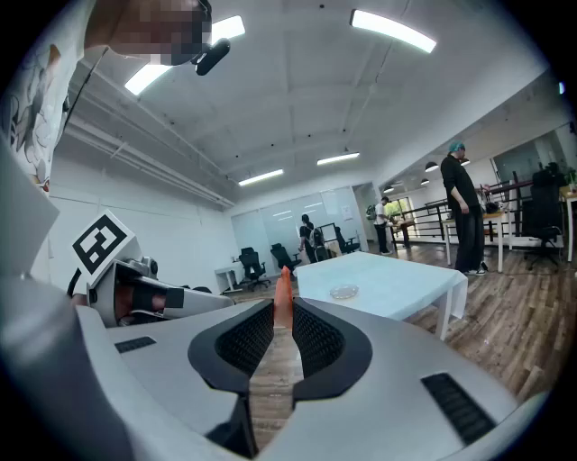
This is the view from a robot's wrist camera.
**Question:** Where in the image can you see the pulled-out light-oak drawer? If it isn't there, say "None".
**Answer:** None

**Question:** is the camera less than 1 ft away from the plate
If it isn't there, say "None".
**Answer:** No

**Question:** Is the surface at (183,243) or is the surface at (291,341) the farther one from the camera?
**Answer:** The surface at (183,243)

